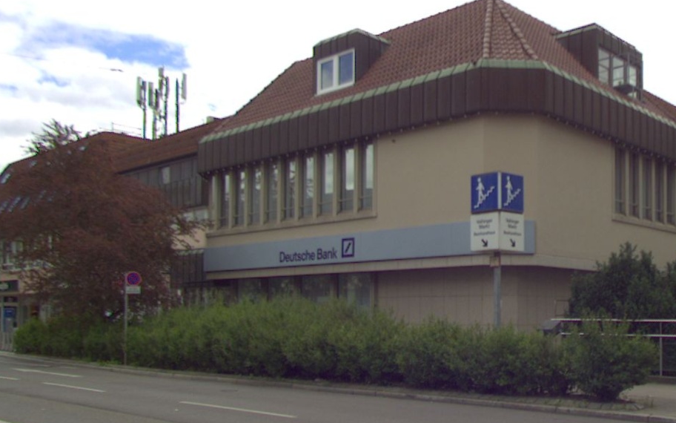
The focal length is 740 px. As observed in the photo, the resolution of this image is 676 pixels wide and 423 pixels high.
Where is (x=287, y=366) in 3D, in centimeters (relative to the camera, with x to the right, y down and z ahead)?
(-109, 329, 1624)

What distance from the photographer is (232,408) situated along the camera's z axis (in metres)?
12.1

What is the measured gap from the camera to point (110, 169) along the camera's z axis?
30.6 m

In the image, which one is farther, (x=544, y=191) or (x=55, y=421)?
(x=544, y=191)

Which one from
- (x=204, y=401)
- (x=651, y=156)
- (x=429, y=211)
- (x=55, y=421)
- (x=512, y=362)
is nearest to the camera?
(x=55, y=421)

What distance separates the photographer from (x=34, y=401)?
43.8ft

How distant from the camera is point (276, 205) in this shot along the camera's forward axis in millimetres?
28155

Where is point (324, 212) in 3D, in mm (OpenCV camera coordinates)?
(-420, 63, 25844)

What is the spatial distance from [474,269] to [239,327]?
23.8ft

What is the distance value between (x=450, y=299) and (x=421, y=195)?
123 inches

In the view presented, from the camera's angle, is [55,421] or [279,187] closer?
[55,421]

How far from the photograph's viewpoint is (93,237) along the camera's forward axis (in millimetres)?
27583

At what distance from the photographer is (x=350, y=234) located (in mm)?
24132

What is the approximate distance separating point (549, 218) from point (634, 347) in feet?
33.5

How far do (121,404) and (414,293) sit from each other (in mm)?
11698

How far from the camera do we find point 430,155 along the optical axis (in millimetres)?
21763

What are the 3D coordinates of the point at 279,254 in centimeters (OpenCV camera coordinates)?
(-197, 147, 2669)

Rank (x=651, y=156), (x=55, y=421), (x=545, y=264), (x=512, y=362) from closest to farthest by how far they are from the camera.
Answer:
(x=55, y=421) < (x=512, y=362) < (x=545, y=264) < (x=651, y=156)

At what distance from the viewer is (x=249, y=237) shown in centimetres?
2835

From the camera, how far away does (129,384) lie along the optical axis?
17512 millimetres

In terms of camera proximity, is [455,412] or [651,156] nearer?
[455,412]

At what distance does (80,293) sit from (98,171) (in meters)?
4.56

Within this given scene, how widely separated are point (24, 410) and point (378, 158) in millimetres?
13789
